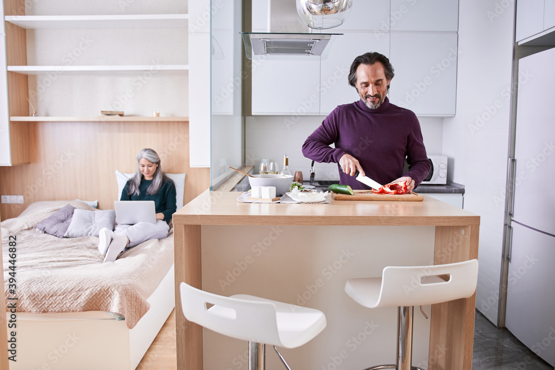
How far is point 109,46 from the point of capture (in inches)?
140

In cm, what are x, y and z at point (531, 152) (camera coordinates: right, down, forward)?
(144, -19, 227)

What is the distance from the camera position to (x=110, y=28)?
354 centimetres

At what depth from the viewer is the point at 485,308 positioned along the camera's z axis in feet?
8.88

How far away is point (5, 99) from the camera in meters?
3.36

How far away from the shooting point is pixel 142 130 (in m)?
3.63

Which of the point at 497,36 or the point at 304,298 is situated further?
the point at 497,36

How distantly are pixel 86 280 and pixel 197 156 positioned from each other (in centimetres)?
151

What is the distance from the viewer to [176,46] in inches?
140

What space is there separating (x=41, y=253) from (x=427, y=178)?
2816mm

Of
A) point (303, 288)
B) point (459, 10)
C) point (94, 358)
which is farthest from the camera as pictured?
point (459, 10)

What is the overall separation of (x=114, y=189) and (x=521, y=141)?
3.20 m

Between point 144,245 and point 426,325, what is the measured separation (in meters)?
1.93

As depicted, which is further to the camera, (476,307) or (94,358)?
(476,307)

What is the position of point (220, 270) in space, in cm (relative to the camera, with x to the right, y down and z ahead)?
(-23, 35, 164)

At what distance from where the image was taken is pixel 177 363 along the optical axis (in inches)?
54.4

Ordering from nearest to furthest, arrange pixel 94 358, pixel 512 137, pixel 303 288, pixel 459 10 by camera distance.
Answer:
pixel 303 288
pixel 94 358
pixel 512 137
pixel 459 10

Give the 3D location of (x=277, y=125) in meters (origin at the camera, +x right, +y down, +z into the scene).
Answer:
(0.00, -0.55, 3.66)

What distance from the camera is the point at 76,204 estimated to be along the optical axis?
11.4 ft

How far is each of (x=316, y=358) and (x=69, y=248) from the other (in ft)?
6.28

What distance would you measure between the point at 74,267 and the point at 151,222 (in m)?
0.75

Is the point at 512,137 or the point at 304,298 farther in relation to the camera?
the point at 512,137

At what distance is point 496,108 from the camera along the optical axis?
8.48ft
